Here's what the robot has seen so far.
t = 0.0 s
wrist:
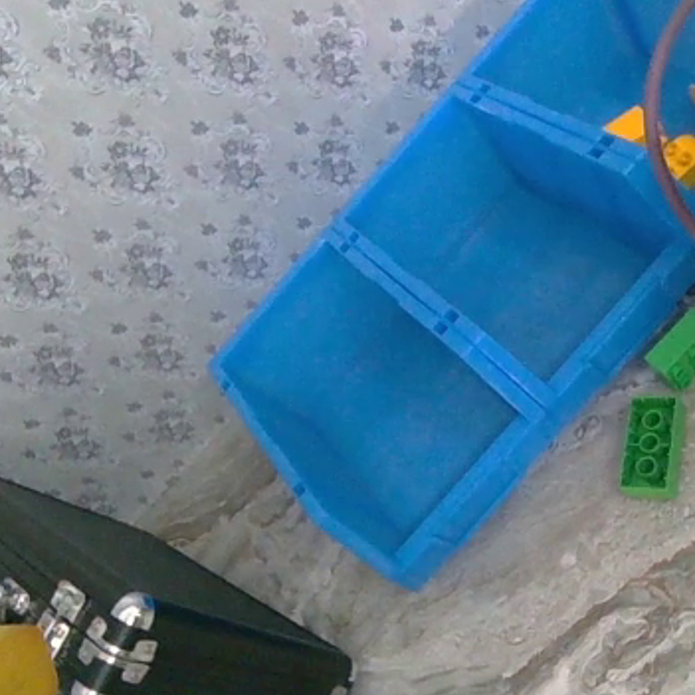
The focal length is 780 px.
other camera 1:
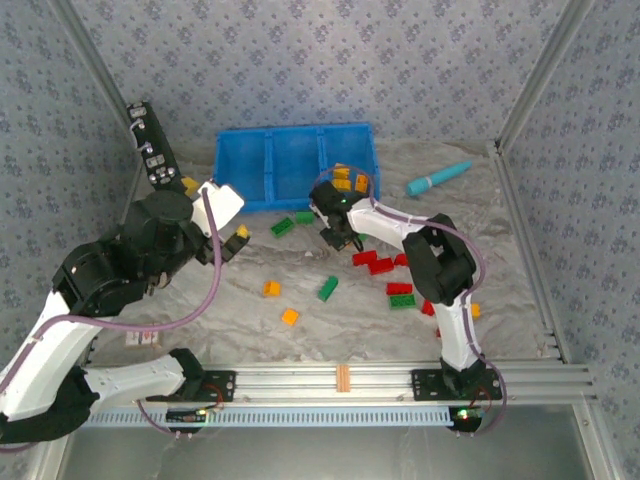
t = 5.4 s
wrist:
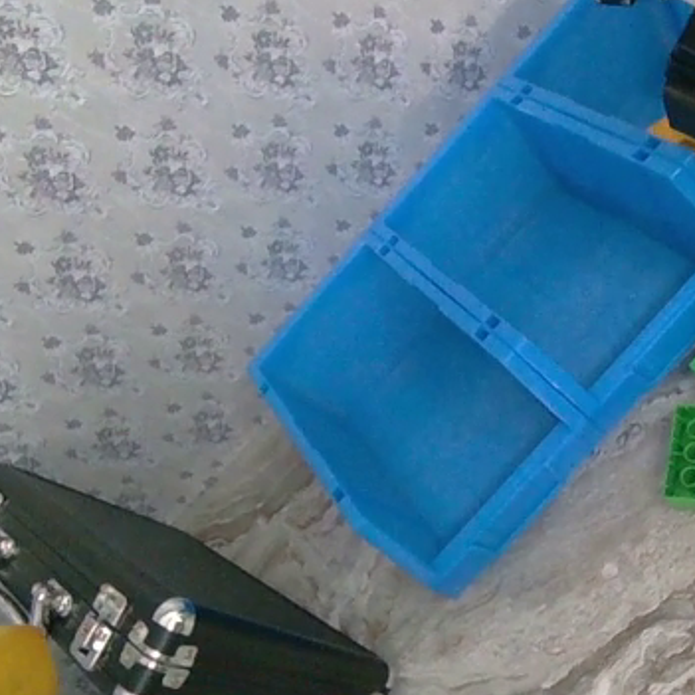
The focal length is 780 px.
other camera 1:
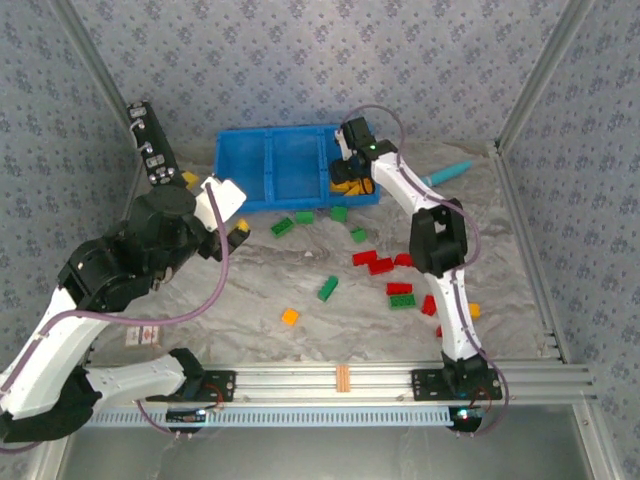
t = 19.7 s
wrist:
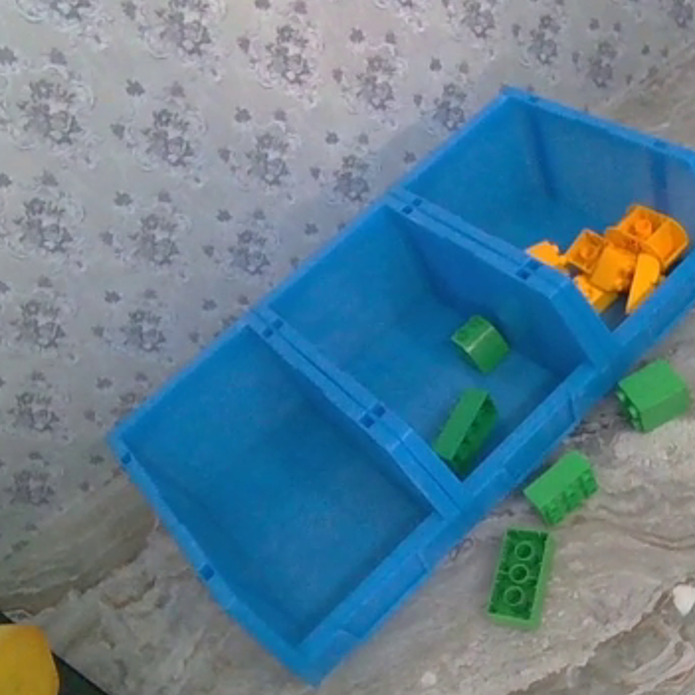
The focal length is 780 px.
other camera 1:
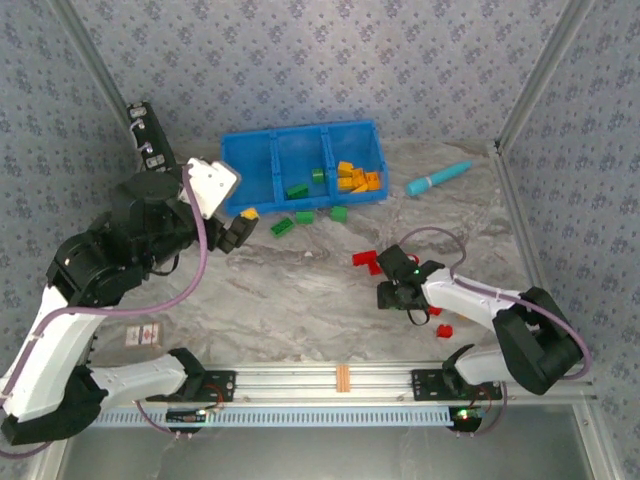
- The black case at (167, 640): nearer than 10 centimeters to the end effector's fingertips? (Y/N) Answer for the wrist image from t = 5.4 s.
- N
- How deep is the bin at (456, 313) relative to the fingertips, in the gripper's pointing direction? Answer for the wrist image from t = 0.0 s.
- 41.1 centimeters.
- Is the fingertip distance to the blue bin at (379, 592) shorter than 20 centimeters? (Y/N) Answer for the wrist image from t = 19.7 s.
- N
